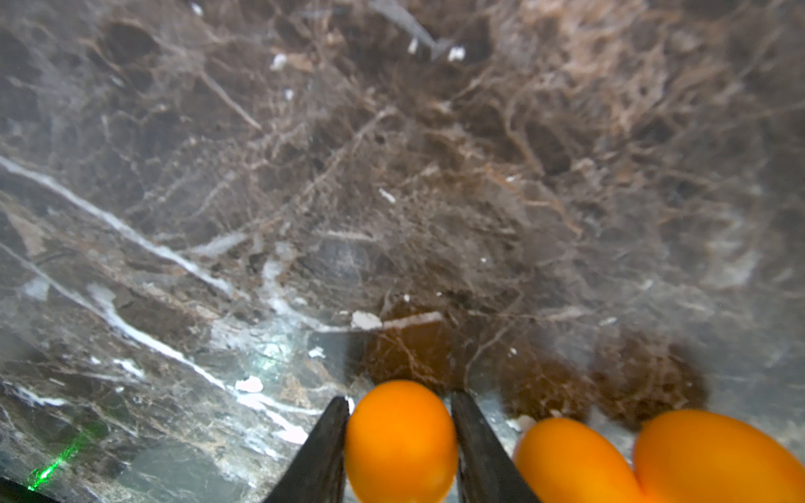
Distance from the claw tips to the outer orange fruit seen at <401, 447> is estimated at 2.2 cm.
